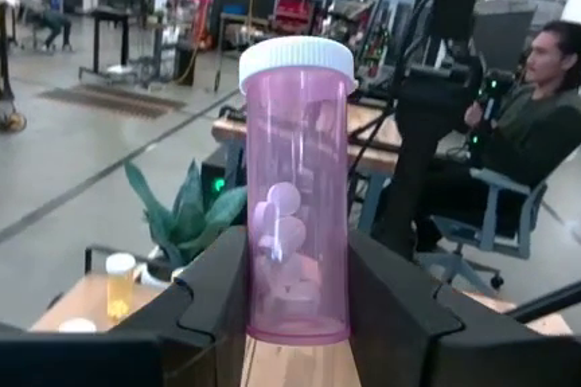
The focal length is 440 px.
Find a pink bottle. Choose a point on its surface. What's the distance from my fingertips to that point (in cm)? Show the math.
Where the fingertips would meet: pixel (301, 249), depth ≈ 11.0 cm
Pink bottle: pixel (295, 67), depth ≈ 9.6 cm
Ahead = object depth - fingertip depth = 9.6 - 11.0 = -1.4 cm
Right of the fingertips ≈ -0.3 cm
Down from the fingertips ≈ -4.2 cm
Distance = √(ahead² + right² + down²) = √((-1.4)² + (-0.3)² + (-4.2)²) = 4.4 cm
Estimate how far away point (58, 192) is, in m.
2.816
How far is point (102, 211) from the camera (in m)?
2.682
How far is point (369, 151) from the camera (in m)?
1.720
